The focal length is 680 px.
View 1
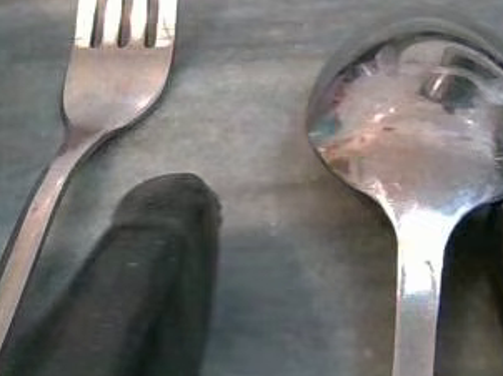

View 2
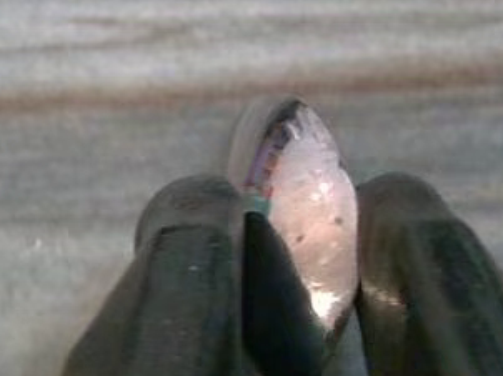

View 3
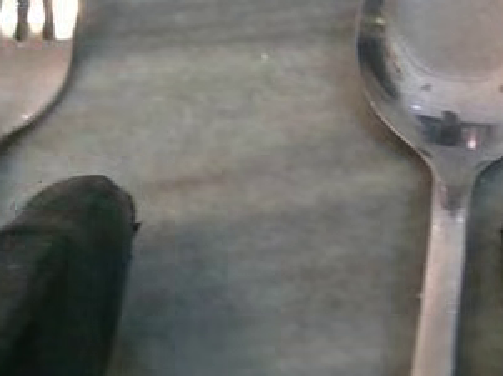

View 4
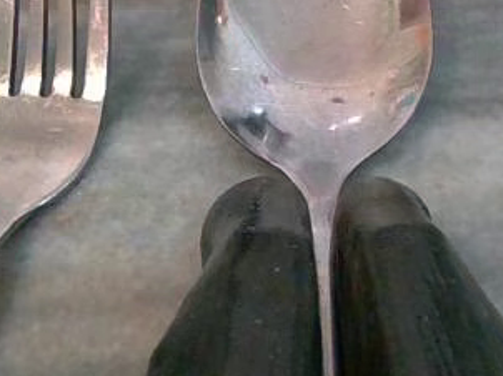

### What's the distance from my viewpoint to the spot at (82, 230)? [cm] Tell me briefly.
Looks like 11.2 centimetres.

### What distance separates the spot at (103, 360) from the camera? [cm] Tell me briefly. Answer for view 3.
9.0 centimetres from the camera.

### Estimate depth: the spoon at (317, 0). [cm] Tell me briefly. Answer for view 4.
Roughly 12.4 centimetres.

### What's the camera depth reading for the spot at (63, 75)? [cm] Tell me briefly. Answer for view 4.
12.6 centimetres, roughly.

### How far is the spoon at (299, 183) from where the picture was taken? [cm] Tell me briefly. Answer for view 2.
The camera is 11.7 centimetres from the spoon at (299, 183).

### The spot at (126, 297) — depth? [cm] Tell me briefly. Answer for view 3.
Around 10.8 centimetres.

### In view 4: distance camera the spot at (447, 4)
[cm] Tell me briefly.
It's 12.7 centimetres away.

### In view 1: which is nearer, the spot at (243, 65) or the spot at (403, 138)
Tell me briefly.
The spot at (403, 138) is closer to the camera.

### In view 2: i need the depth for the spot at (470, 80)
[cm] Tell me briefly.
15.6 centimetres or so.

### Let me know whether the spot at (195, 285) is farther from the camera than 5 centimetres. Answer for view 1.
yes

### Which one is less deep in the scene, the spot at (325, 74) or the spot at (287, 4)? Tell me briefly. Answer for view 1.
The spot at (325, 74) is the nearer one.

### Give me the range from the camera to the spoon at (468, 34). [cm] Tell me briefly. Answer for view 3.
Somewhere near 11.5 centimetres.

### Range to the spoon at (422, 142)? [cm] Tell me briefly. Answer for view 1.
About 10.9 centimetres.

